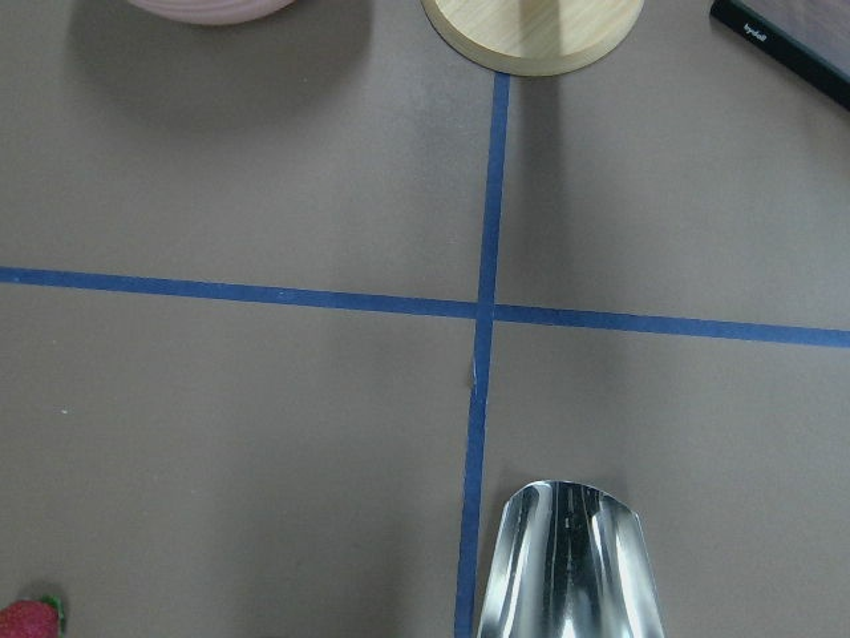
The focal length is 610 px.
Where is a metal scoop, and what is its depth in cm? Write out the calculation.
Location: (565, 565)
Opposite edges: (492, 558), (647, 558)
Span in pixels = 647 - 492 = 155 px
True span ≈ 8.3 cm
Depth = focal length · true span / span in pixels = 610 · 8.3 / 155 = 32.7 cm
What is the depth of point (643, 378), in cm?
35.6
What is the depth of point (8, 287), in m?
0.375
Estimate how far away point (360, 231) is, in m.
0.377
